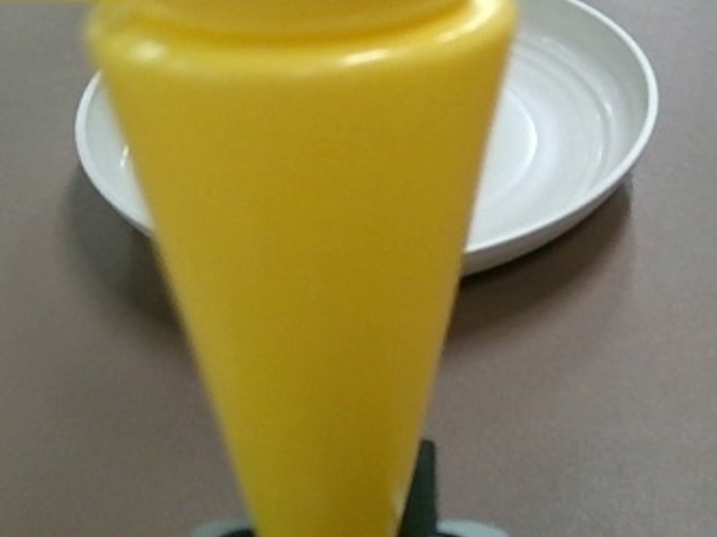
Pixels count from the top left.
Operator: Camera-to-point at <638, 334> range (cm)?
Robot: 22.6 centimetres
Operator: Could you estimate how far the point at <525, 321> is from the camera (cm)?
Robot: 23.3 centimetres
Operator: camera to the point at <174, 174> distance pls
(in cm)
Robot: 6.9 centimetres
